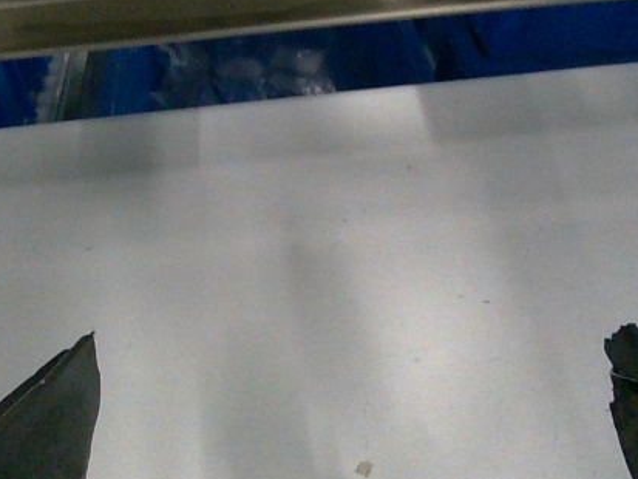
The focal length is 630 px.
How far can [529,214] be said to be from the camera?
0.882 ft

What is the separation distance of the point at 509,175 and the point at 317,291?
0.102m

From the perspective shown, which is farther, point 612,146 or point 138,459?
point 612,146

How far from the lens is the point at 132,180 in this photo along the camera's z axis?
0.911 ft

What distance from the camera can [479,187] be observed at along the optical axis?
10.83 inches

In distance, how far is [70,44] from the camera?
0.205 metres

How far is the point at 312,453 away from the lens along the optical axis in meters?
0.222

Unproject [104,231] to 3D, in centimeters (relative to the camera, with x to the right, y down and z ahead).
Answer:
(-9.3, -0.4, 26.5)

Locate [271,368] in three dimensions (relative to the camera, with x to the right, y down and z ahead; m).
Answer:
(-0.019, 0.049, 0.237)

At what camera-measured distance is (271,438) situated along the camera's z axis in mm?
224

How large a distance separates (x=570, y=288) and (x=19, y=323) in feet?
0.729

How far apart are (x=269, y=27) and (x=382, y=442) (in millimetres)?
151

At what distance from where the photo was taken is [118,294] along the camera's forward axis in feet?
0.824

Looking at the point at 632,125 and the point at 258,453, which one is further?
the point at 632,125

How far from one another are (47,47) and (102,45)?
0.018m

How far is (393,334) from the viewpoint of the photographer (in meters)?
0.243

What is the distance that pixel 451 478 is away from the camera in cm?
21.8

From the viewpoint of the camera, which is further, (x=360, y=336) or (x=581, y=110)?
(x=581, y=110)

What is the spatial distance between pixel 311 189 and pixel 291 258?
0.116 ft

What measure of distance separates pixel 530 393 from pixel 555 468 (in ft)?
0.088

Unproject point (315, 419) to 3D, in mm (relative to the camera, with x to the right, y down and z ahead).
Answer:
(-1, 66, 227)
